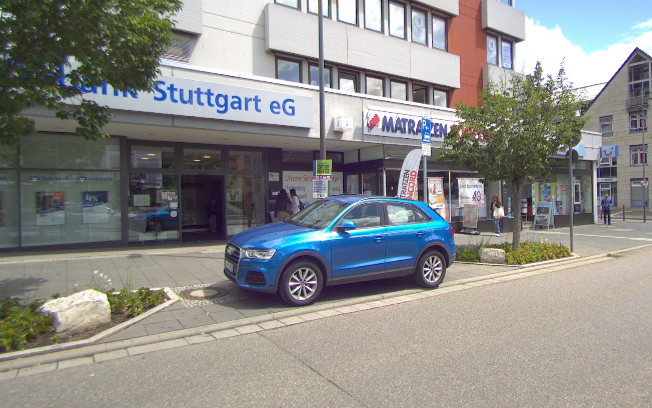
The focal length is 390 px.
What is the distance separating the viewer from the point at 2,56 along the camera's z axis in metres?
4.92

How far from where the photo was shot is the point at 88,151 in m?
10.9

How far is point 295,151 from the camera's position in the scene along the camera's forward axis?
16404 mm

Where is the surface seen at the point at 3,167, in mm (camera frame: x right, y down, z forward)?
(-8114, -892, 10004)

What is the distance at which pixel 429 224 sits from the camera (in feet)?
23.6

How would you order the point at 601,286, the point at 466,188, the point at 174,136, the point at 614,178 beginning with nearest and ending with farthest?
the point at 601,286 < the point at 174,136 < the point at 466,188 < the point at 614,178

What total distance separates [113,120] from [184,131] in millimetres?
1971

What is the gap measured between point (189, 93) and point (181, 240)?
14.1 feet

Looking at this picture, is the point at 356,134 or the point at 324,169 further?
the point at 356,134

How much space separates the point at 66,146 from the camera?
35.1 feet

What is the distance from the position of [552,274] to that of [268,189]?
30.4 feet

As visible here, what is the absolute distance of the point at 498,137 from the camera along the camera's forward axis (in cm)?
1039

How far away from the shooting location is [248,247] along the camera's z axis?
5.92 metres

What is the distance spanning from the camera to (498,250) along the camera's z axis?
9.48 metres

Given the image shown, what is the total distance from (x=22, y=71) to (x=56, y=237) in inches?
279

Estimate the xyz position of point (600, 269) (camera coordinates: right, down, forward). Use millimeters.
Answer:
(6076, 1382, 8548)

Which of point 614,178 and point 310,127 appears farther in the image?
point 614,178

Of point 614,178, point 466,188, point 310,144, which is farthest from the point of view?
point 614,178

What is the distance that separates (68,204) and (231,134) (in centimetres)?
467

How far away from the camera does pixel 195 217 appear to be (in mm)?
17739

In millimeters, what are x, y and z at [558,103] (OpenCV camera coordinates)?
(5623, -2333, 9311)

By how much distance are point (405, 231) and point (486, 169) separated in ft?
19.6

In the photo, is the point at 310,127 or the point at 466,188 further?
the point at 466,188
